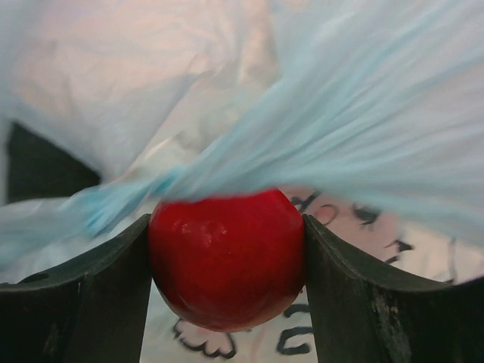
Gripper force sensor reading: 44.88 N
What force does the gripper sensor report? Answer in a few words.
44.88 N

Would the glossy red fruit near (227,258) go between two walls 4 inches apart?
Yes.

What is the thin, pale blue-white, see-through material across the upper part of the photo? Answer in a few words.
A plastic bag or sheet

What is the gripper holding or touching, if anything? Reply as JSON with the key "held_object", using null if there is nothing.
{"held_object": "shiny red round object"}

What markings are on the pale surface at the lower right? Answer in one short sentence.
It has dark brown printed drawings or patterns on it.

